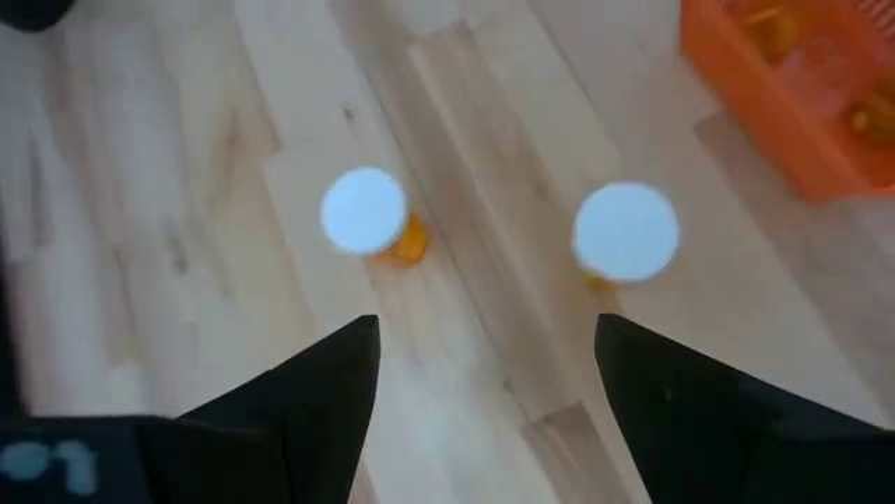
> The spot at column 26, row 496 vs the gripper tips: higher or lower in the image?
The spot at column 26, row 496 is lower in the image.
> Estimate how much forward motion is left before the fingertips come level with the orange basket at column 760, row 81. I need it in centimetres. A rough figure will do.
The orange basket at column 760, row 81: 14 cm.
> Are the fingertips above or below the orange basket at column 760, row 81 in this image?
The fingertips appear below the orange basket at column 760, row 81 in the image.
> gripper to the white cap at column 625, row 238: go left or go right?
Should be right.
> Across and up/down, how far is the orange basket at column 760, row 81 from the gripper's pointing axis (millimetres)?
It's 142 mm to the right and 61 mm up in the gripper's frame.
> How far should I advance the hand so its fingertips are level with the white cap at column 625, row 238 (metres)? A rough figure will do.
Approx. 0.10 m.
